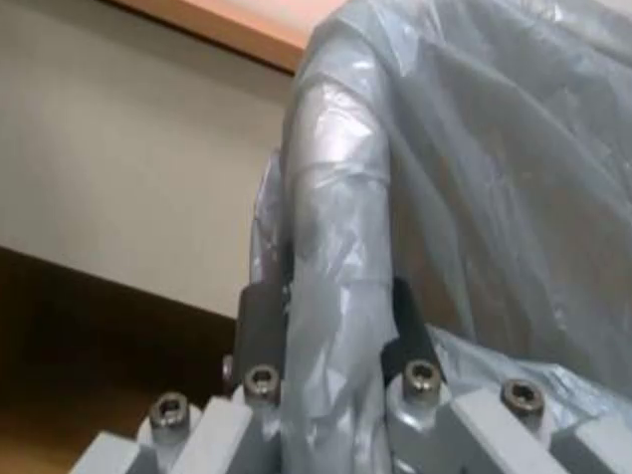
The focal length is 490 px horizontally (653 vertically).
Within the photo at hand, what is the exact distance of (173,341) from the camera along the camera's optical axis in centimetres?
66.5

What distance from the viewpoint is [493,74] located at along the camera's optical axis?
16.0cm

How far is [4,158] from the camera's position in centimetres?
32.7

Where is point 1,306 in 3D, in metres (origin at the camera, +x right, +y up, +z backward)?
(-0.320, -0.053, -0.467)

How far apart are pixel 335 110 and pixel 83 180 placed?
276 mm

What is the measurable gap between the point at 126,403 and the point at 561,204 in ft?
1.713

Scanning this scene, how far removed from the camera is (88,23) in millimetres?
314

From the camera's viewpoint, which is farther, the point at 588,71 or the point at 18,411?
the point at 18,411

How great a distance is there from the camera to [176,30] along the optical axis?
0.325 meters

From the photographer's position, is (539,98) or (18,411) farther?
(18,411)

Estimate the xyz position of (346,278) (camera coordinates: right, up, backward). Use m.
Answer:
(0.007, -0.007, -0.110)

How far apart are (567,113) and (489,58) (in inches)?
1.37

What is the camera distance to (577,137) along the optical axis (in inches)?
6.96

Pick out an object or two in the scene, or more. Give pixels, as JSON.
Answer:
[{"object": "garbage bag", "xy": [331, 268]}]

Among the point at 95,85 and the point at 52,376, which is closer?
the point at 95,85

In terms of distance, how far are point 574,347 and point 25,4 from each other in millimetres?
345

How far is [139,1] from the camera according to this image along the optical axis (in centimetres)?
30.3

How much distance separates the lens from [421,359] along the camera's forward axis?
0.108m
